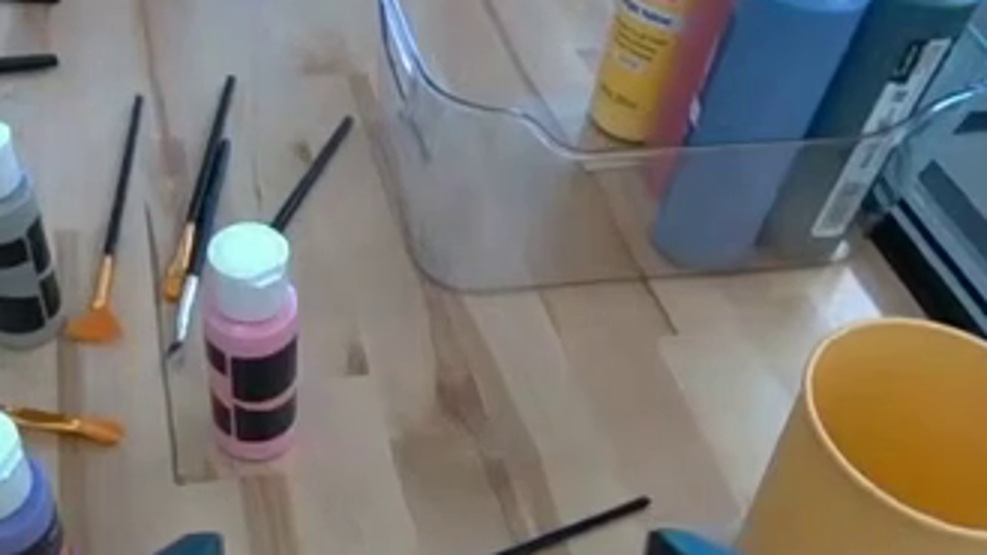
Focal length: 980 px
> how wide the pink bottle is?
0.034 m
